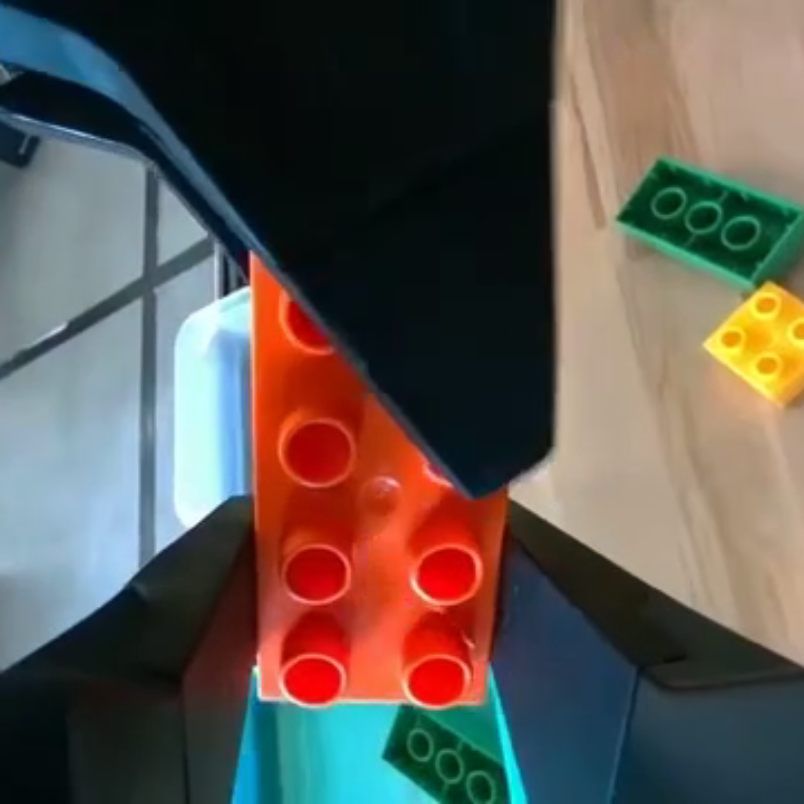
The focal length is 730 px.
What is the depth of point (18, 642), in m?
2.390
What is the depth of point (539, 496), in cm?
33.1
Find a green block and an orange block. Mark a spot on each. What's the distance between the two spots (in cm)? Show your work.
Green block: at (731, 231), depth ≈ 28.0 cm
Orange block: at (378, 546), depth ≈ 9.0 cm
Gap in the image plane ≈ 18.0 cm
Depth gap = 28.0 - 9.0 = 19.0 cm
Distance = √(gap in the image plane² + depth gap²) = √(18.0² + 19.0²) = 26.2 cm
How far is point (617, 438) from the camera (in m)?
0.312
